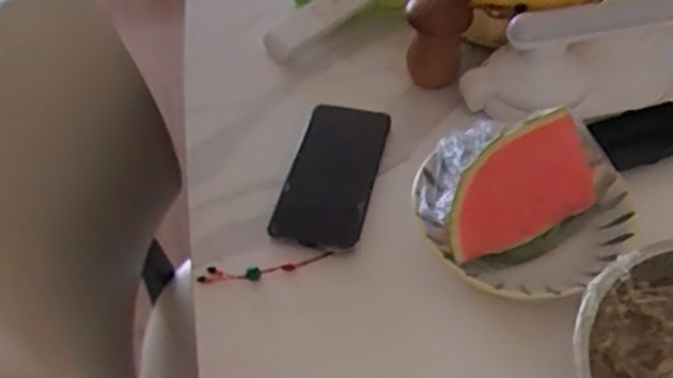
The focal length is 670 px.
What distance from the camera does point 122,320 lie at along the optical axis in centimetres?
112.1

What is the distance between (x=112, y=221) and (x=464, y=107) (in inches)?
26.65

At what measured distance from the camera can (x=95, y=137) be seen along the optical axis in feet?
3.479

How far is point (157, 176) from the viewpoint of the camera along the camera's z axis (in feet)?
3.587

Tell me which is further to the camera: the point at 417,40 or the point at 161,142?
the point at 161,142

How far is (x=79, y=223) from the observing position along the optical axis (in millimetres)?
1107

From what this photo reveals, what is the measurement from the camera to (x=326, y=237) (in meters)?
0.545

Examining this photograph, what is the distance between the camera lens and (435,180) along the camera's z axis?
0.542 meters

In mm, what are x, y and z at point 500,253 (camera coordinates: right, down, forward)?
(125, 49, 502)

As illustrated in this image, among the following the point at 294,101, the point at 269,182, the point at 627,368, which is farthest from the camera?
the point at 294,101

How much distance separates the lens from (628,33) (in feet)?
2.004

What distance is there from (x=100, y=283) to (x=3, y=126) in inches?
11.05

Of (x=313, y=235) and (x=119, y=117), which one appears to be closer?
(x=313, y=235)

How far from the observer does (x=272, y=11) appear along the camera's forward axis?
0.734 meters

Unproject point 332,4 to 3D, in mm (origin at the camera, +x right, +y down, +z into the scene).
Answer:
(-3, -185, 694)

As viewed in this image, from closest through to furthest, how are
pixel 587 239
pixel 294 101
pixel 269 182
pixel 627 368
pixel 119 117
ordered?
pixel 627 368, pixel 587 239, pixel 269 182, pixel 294 101, pixel 119 117

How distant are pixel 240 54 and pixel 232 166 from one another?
0.508 ft

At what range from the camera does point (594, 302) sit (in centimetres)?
42.5

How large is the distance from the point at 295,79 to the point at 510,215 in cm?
28.2

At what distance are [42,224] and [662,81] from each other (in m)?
0.930

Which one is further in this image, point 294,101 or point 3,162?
point 3,162

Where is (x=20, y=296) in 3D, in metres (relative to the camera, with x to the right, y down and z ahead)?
(-0.513, 0.176, 1.117)

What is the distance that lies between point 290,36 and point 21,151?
0.592 metres
